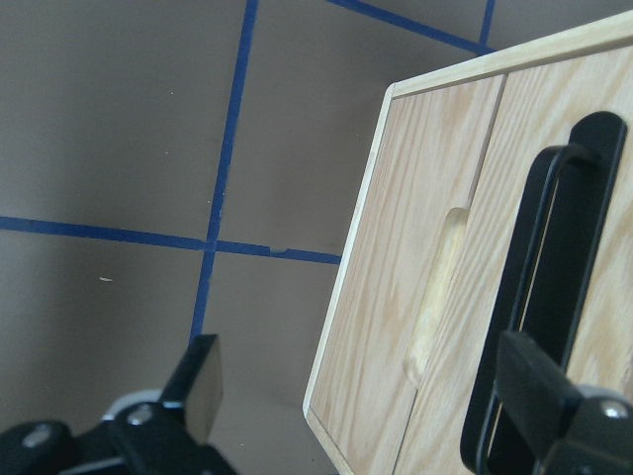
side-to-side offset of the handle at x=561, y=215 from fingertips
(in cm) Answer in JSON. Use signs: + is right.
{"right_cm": 10.2}
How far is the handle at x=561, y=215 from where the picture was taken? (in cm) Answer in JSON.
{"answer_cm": 22.5}
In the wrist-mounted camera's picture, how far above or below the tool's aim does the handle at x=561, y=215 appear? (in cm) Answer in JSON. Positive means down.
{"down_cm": -3.4}
